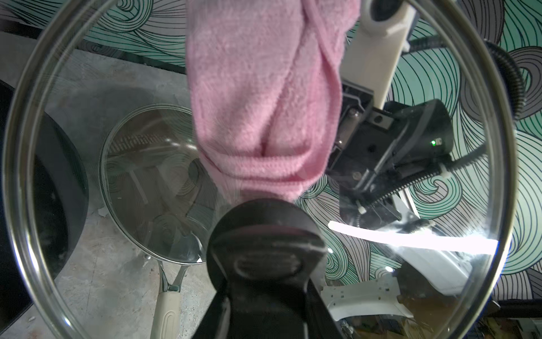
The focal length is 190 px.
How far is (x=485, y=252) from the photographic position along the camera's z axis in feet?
0.40

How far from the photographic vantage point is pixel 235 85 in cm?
8.6

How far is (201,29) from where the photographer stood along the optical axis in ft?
0.26

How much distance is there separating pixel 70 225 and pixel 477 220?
91.5cm

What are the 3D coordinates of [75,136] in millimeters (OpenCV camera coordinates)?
(-333, -60, 328)

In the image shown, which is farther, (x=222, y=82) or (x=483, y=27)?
(x=483, y=27)

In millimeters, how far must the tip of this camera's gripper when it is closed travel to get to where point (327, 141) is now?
72

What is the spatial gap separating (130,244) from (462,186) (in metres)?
0.85

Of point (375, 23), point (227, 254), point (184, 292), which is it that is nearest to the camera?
point (227, 254)

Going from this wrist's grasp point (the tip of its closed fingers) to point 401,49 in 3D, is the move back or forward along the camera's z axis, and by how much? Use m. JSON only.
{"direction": "forward", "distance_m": 0.047}

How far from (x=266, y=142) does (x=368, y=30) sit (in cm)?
12.5

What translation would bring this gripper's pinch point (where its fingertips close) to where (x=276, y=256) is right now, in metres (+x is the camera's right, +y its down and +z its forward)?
(0.003, -0.021, -0.024)

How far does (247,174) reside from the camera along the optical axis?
0.316 ft

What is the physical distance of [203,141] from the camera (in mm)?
97

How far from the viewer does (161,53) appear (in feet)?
1.71

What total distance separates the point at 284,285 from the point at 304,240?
2.0cm

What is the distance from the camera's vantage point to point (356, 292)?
15.02 inches

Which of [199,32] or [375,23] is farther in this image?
[375,23]

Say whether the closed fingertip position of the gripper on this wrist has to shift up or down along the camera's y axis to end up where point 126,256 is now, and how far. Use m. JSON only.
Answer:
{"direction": "down", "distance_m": 0.085}

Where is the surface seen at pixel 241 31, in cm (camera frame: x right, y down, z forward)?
(-1.1, -5.6, 8.1)

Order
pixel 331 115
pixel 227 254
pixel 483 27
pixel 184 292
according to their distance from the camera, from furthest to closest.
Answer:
1. pixel 483 27
2. pixel 184 292
3. pixel 331 115
4. pixel 227 254

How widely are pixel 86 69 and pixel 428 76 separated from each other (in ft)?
2.76

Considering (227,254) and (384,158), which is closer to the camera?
(227,254)

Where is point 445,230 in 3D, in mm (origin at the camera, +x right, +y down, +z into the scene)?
(564, 170, 599)

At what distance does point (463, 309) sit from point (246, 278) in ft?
0.49

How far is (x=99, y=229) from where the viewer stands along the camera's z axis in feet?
1.02

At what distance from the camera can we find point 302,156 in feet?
0.31
